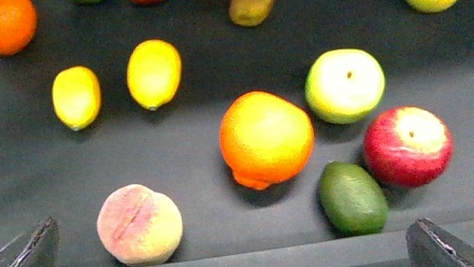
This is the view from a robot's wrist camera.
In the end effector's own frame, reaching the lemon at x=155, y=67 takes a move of 2.2 in left, 4.4 in down and 15.8 in forward.
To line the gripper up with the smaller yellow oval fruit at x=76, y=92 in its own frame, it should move 5.8 in left and 5.4 in down.
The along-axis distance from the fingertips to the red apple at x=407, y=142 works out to 11.3 in.
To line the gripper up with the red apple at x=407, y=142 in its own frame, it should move 7.9 in right and 5.7 in down.
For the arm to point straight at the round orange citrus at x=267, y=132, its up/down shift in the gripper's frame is 5.3 in down.
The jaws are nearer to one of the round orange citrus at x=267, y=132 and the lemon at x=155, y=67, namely the round orange citrus.
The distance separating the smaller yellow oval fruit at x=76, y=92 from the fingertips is 17.2 in.
